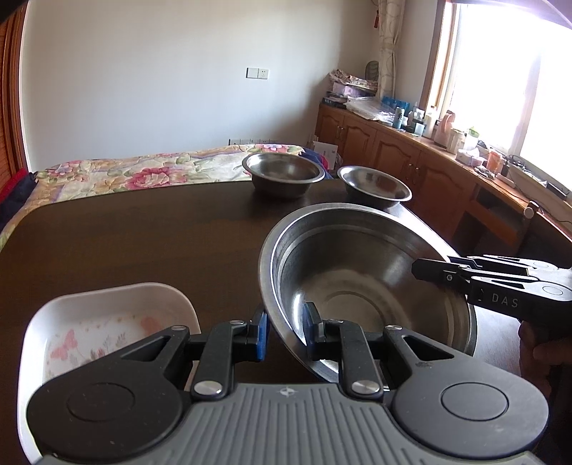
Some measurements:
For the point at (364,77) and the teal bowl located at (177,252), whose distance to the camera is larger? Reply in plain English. I can't see the teal bowl here.
What's the distance from my viewpoint to the large steel bowl located at (365,283) (cm)? Reply in plain English. In camera coordinates, the large steel bowl located at (365,283) has a depth of 22.5 cm.
What's the depth to the point at (348,288) (cm)? Reply in plain English. Looking through the camera, the point at (348,288) is about 22.2 cm away.
Point to the dark table, then give the depth in cm. (124,243), 27.4 cm
At which pixel can you see a white floral dish, and how far away, in cm? (104,322), 17.4 cm
